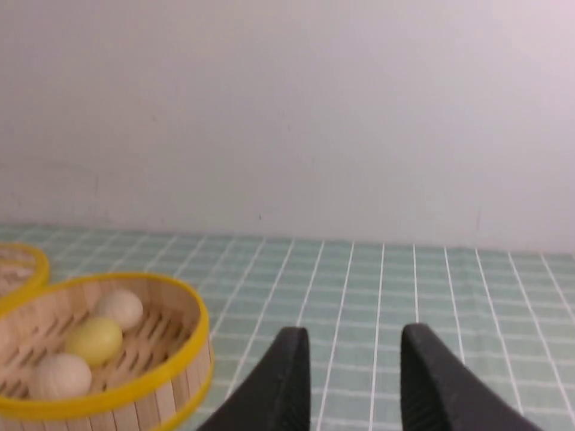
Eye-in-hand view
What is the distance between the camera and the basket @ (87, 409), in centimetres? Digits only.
45.6
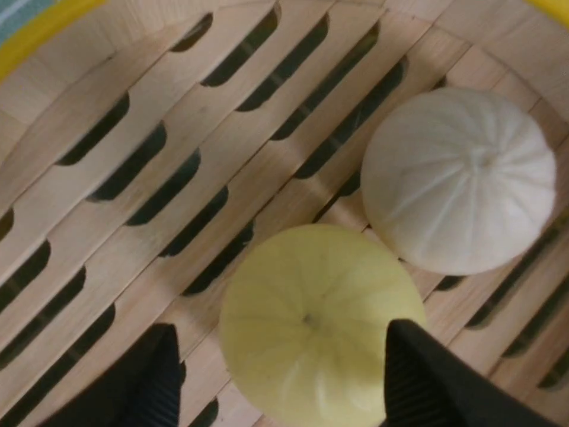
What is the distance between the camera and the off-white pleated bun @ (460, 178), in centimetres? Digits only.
14.0
